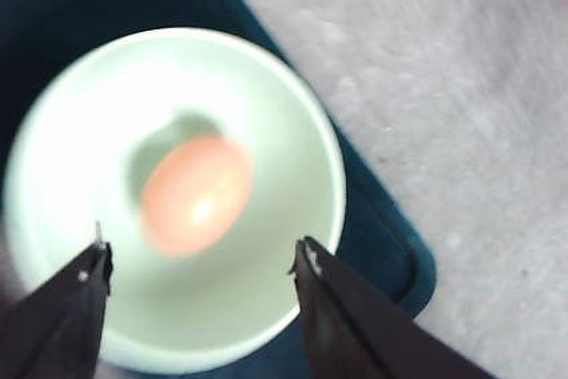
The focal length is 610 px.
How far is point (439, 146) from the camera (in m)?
0.34
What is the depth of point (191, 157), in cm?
29.6
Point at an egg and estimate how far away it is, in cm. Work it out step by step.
Location: (197, 192)
Edge pixels: (150, 240), (241, 149)
Size in pixels = sqrt((241 - 150)^2 + (240 - 149)^2) = 129 px
Real size ≈ 6.2 cm
Depth = focal length * real size / size in pixels = 610 * 6.2 / 129 = 29.3 cm
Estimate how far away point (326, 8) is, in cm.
33.6
